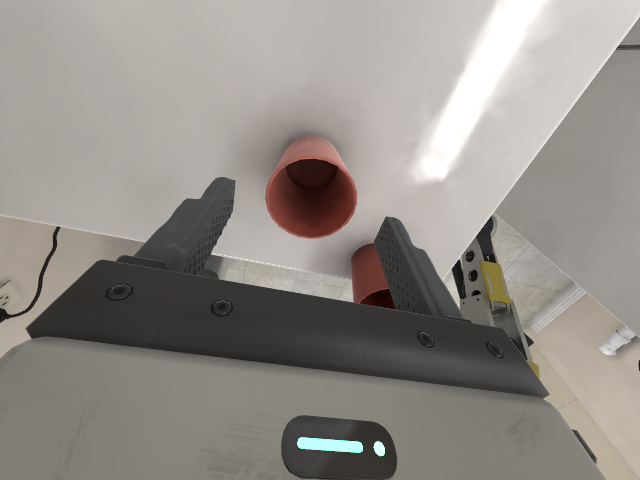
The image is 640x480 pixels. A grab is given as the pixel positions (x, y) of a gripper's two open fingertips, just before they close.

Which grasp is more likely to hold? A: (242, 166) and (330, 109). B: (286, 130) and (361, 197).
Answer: B

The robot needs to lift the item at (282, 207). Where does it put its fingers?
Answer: [[263, 166], [359, 168]]

